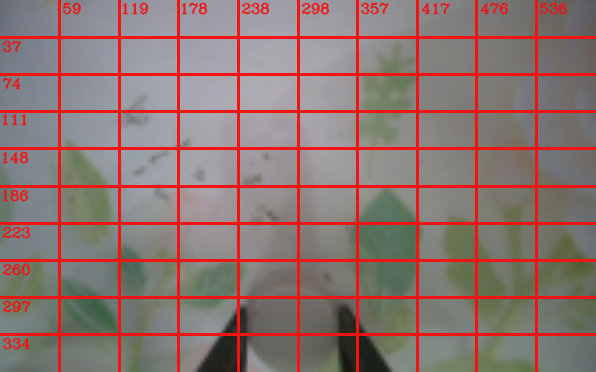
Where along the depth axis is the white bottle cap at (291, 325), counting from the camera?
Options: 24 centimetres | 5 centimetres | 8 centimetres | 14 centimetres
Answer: 8 centimetres
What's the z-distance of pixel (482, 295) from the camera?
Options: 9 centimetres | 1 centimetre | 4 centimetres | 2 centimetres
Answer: 9 centimetres
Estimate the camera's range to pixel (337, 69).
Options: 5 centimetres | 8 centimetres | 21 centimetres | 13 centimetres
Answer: 8 centimetres
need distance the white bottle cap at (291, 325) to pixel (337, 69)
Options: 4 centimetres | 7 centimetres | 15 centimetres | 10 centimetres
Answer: 10 centimetres
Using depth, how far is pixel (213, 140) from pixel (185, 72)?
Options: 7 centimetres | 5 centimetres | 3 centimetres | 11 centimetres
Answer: 3 centimetres
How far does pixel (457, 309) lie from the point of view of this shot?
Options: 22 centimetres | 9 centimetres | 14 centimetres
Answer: 9 centimetres
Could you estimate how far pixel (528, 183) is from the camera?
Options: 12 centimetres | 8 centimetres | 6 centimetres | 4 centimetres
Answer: 8 centimetres
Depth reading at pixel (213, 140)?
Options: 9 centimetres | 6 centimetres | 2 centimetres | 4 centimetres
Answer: 9 centimetres
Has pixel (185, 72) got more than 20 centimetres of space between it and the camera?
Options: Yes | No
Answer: No
